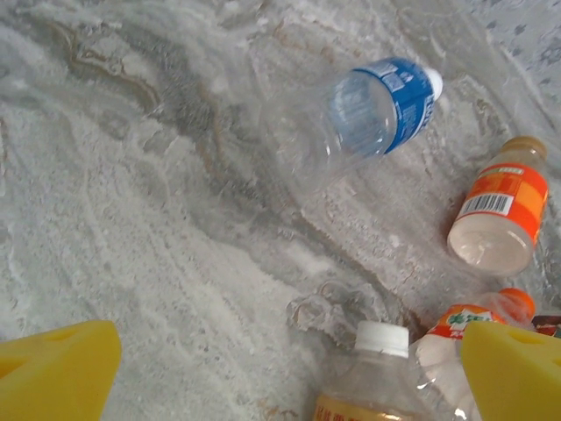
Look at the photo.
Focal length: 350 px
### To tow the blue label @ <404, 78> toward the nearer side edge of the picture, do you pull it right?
yes

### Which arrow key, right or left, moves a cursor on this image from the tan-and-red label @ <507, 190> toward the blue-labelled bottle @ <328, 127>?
left

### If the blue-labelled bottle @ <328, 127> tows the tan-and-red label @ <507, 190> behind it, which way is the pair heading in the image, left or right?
left

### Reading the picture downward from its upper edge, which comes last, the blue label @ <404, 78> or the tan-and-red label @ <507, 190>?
the tan-and-red label

